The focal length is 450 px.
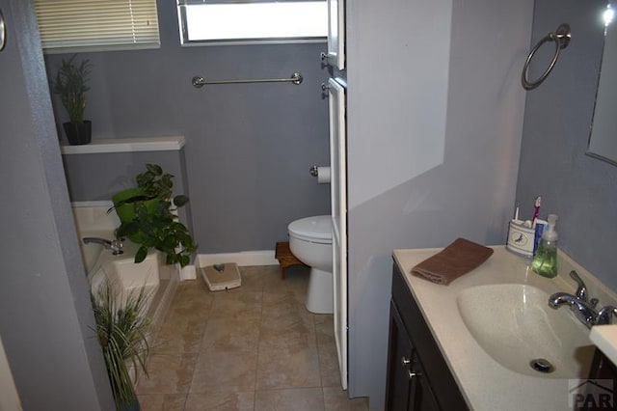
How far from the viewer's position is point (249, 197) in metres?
3.08

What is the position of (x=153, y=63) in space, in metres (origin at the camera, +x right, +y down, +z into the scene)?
(-0.95, -0.87, 2.78)

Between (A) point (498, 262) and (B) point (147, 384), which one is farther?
(B) point (147, 384)

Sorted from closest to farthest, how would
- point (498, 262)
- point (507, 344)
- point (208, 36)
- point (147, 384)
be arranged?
point (507, 344) < point (498, 262) < point (147, 384) < point (208, 36)

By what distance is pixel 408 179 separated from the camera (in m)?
1.58

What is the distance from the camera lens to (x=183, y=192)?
114 inches

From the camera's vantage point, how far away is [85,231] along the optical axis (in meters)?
2.89

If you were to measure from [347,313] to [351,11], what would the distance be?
109 centimetres

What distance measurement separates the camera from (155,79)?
9.20 feet

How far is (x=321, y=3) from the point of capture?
8.95 ft

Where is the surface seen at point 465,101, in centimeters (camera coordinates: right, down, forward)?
(52, -34, 151)

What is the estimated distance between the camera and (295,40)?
2746 mm

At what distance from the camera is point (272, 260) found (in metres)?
3.24

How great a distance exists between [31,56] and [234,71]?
168cm

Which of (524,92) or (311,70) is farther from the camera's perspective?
(311,70)

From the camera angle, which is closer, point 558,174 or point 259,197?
point 558,174

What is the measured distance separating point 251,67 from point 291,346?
1.67 meters

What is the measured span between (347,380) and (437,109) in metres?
1.15

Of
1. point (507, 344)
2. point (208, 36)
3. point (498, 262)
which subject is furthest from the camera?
point (208, 36)

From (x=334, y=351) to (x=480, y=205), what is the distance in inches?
45.6

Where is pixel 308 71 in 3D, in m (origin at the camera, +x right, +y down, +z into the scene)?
(0.00, -0.83, 2.81)

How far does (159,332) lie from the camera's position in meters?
2.54

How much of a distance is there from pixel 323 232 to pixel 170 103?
1.29m
